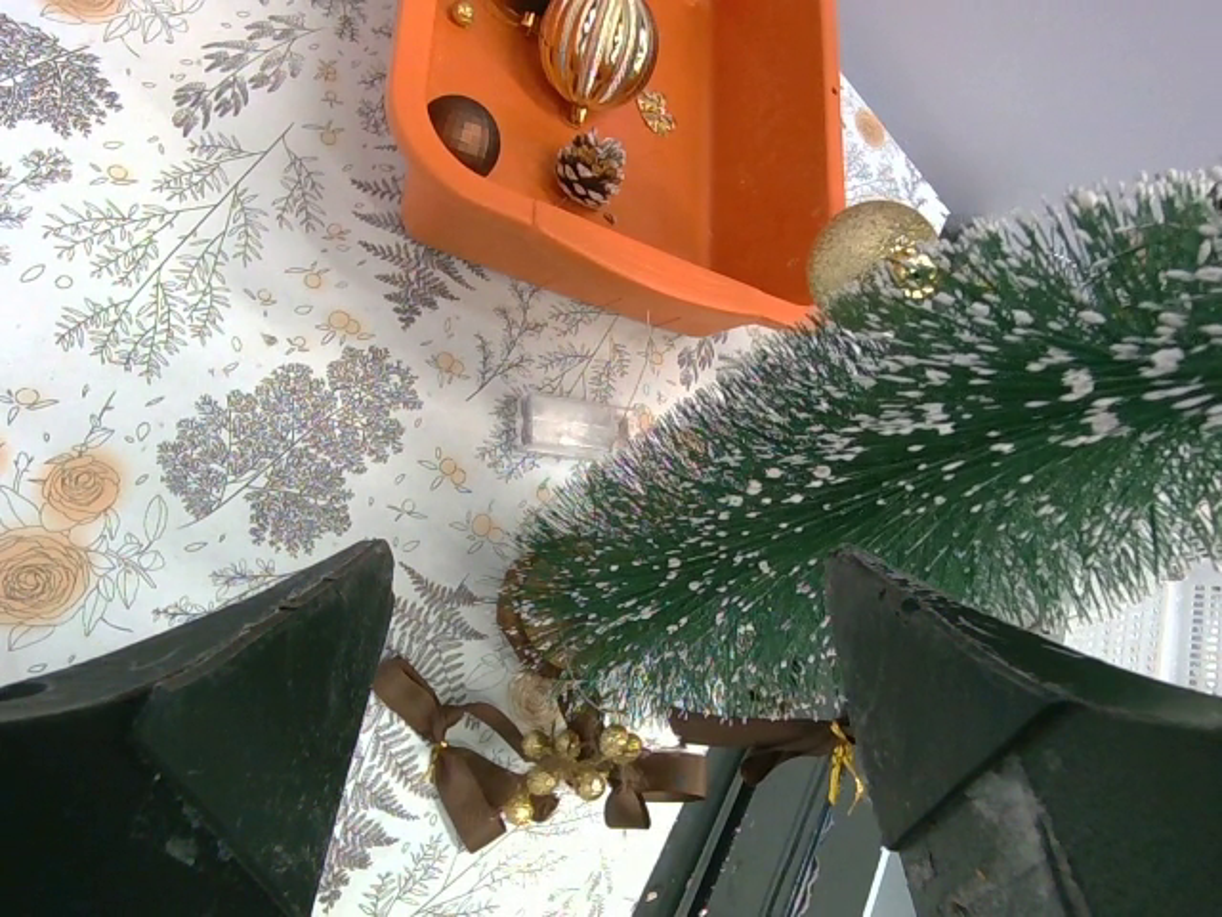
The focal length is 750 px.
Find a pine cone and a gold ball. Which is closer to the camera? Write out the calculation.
Pine cone: pixel (587, 163), depth: about 45.1 cm
Gold ball: pixel (871, 230), depth: about 20.7 cm
Compare the depths: 20.7 < 45.1
Closer: gold ball
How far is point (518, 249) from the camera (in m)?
0.392
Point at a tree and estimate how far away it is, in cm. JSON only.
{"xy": [1003, 434], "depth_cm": 14.6}
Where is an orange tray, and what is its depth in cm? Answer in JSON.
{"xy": [722, 205], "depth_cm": 54.4}
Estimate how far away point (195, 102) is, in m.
0.376
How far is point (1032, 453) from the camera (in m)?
0.147
